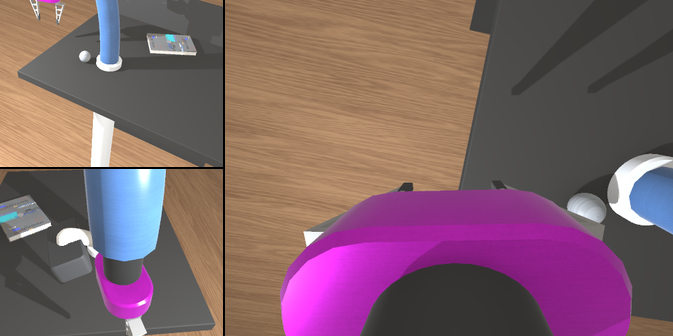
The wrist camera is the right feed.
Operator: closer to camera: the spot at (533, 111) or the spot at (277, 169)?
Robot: The spot at (533, 111)
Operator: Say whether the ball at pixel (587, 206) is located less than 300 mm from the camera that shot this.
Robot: Yes
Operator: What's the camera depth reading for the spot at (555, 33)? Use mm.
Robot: 212 mm
